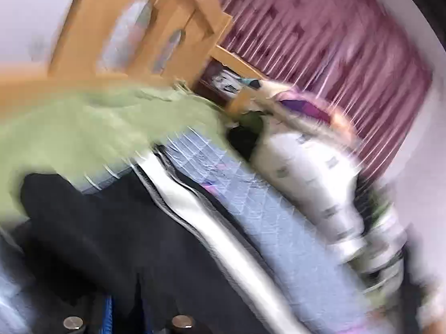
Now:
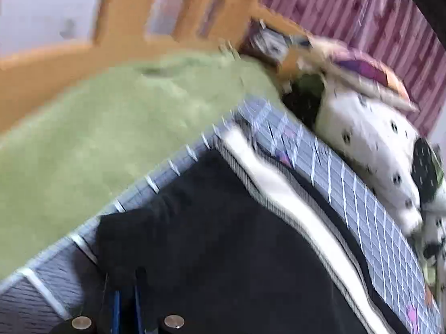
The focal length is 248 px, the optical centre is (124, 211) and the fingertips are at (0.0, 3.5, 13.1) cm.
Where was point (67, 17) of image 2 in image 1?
[38, 38]
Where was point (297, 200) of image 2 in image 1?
[208, 219]
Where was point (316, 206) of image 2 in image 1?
[229, 227]
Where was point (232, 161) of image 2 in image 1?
[146, 181]
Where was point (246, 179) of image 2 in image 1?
[157, 196]
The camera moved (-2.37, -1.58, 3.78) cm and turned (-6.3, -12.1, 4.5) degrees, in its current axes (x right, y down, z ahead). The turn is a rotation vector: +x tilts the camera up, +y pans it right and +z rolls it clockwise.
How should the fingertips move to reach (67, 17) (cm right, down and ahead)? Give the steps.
In image 1: (38, 38)
Lens distortion: too large to triangulate
Depth by eye ≈ 19.6 cm
Right of the camera ≈ -5.9 cm
Down from the camera ≈ -20.2 cm
From the fingertips = (right, down, depth) − fingertips = (-5.9, -20.2, 19.6) − (0.0, 3.5, 13.1) = (-5.9, -23.7, 6.5) cm
Is that point where the fingertips would close? no
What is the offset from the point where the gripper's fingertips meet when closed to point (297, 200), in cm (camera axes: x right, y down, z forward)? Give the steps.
In image 1: (208, 219)
Lens distortion: too large to triangulate
Depth by eye ≈ 19.3 cm
Right of the camera ≈ 16.4 cm
Down from the camera ≈ -1.0 cm
From the fingertips = (right, down, depth) − fingertips = (16.4, -1.0, 19.3) − (0.0, 3.5, 13.1) = (16.4, -4.5, 6.2) cm
Is that point where the fingertips would close? no
